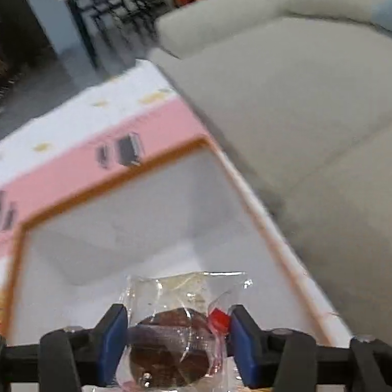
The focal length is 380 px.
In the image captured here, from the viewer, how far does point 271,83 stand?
2.226 ft

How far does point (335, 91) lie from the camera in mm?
573

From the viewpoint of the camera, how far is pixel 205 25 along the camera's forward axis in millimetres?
1091

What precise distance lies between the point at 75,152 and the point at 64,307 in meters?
0.45

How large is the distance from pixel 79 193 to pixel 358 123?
37.7 centimetres

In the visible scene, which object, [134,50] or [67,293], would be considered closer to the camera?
[67,293]

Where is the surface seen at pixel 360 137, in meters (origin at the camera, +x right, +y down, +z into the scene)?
(0.218, -0.081, 0.471)

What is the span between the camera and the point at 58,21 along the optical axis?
4494 mm

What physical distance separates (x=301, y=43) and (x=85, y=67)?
10.538ft

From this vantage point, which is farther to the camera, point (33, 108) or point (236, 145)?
point (33, 108)

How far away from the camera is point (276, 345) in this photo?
9.4 centimetres

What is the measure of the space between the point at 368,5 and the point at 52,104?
108.37 inches

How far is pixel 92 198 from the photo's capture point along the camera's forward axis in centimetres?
37.2

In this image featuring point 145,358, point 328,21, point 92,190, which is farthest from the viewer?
point 328,21

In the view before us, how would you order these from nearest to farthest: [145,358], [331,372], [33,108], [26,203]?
[331,372] < [145,358] < [26,203] < [33,108]

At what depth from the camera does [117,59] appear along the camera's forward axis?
3.34m

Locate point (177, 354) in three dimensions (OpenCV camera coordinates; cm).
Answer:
(-0.6, 5.0, 11.5)

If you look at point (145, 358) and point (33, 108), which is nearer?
point (145, 358)

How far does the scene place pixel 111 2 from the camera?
3.87 meters

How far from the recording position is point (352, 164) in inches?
17.20

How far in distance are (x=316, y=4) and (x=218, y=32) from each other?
0.33 metres

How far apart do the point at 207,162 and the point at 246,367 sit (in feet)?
0.98

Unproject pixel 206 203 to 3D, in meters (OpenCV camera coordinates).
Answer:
(0.011, 0.008, 0.408)
